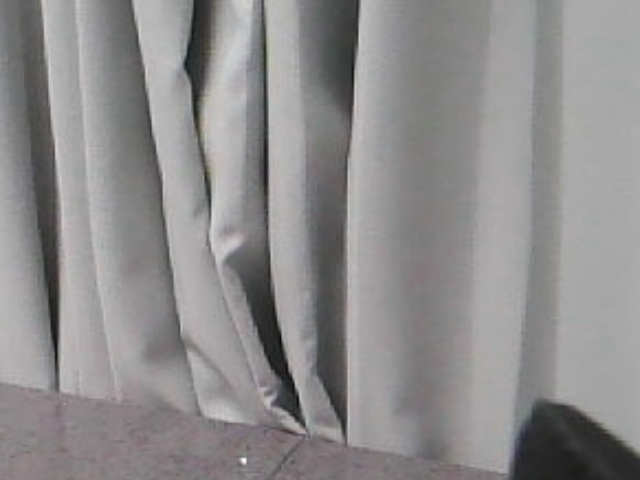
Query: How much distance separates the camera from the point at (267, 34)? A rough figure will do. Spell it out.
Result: Twenty-six inches.
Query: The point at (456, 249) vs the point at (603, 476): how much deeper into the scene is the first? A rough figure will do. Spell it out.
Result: Twenty-three inches.
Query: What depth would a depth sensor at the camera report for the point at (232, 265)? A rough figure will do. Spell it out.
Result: Twenty-seven inches.
